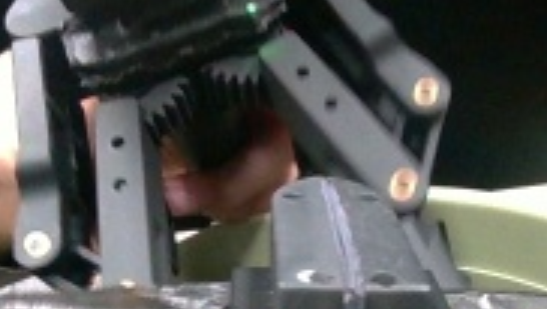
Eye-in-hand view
Q: distance the spot at 485,22 and the spot at 524,280
Give it in centimetres. Number only.
A: 102.7
Q: distance the spot at 223,163 and the spot at 55,67
Give it in centimetres. Number only.
A: 7.2
Q: distance the spot at 317,124 and the spot at 503,208
Give it in centimetres. Number only.
A: 12.1
Q: When you look at this photo, can you tell me which of the two, the spot at 503,208 or the spot at 317,124, is positioned farther away from the camera that took it?
A: spot at 503,208
Q: How far does the spot at 55,67 lie from the point of view of this shot? Give it in centimetres. Number only.
A: 16.1
Q: Would you say the spot at 223,163 is behind the spot at 485,22, depth-wise, from the camera's view? Reply YES or NO.
A: NO
Q: what is distance of the spot at 440,208 to the camera
Give it in centimetres. Number only.
A: 24.7
